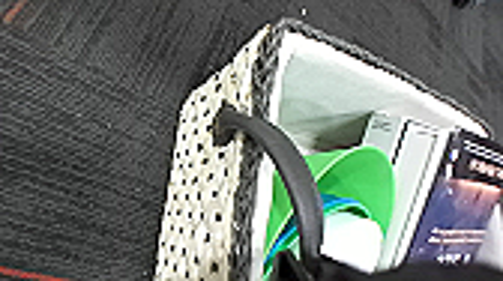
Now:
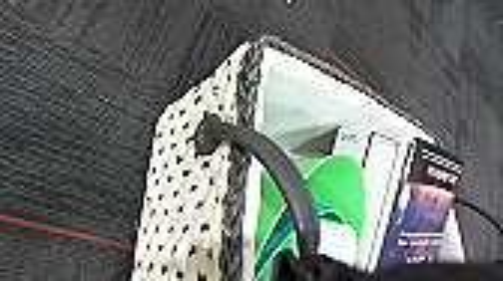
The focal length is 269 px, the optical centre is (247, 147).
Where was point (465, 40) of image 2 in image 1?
[486, 49]
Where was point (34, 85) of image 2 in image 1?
[27, 110]
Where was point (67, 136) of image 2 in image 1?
[65, 167]
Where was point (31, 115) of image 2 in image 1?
[23, 144]
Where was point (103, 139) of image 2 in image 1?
[105, 169]
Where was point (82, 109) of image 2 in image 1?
[82, 135]
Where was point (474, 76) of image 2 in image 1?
[498, 85]
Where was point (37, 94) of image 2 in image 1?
[30, 120]
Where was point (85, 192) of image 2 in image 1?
[83, 232]
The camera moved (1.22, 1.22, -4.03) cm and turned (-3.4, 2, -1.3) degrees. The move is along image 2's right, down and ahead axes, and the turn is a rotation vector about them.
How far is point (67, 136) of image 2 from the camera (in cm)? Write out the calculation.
Match in image 1: (65, 167)
Lens distortion: small
With the camera's turn undone = (65, 167) rotated by (3.4, -2, 1.3) degrees = (51, 147)
Shift in x = 51 - 67 = -16 px
Pixels from centre = 51 - 247 = -196 px
Depth = (focal length * move right - pixels from centre * move ahead) / shift = (269 * 1.22 - (-196) * (-4.03)) / (-16) = (328.18 - 789.88) / (-16) = -461.7 / (-16) = 28.9 cm
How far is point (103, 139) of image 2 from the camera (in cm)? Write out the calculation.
Match in image 1: (105, 169)
Lens distortion: small
With the camera's turn undone = (105, 169) rotated by (3.4, -2, 1.3) degrees = (93, 150)
Shift in y = 150 - 139 = 11 px
Pixels from centre = 150 - 147 = 3 px
Depth = (focal length * move down - pixels from centre * move ahead) / shift = (269 * 1.22 - 3 * (-4.03)) / 11 = (328.18 - (-12.09)) / 11 = 340.27 / 11 = 30.9 cm
